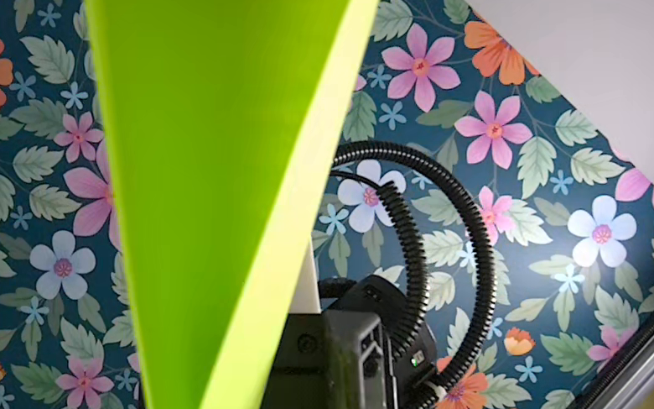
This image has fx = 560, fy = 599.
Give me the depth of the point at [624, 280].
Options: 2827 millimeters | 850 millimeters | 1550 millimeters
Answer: 850 millimeters
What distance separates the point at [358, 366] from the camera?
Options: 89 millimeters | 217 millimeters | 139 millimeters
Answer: 217 millimeters
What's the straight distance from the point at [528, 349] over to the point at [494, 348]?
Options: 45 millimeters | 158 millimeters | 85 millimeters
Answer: 45 millimeters
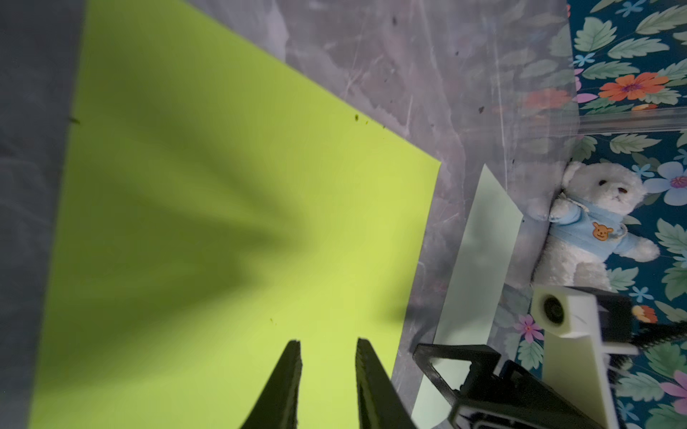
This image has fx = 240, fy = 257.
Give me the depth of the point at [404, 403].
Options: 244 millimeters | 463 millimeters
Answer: 244 millimeters
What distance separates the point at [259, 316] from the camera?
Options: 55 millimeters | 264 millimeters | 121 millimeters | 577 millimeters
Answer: 121 millimeters
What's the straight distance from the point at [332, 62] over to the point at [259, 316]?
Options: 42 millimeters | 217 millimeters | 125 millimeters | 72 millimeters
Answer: 125 millimeters
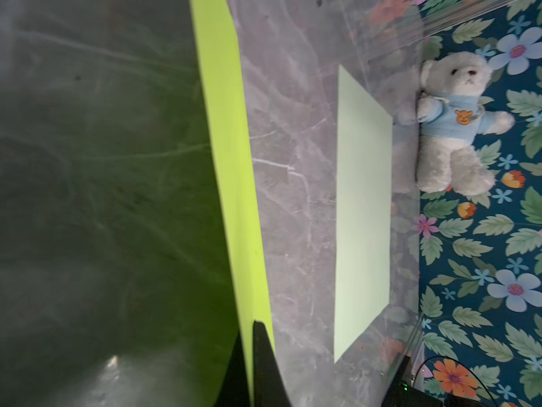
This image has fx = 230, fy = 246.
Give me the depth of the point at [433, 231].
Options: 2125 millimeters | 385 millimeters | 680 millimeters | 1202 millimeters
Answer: 680 millimeters
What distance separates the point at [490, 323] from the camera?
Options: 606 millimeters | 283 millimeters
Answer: 606 millimeters
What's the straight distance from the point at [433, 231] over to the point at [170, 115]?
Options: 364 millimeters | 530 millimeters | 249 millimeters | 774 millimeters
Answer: 774 millimeters
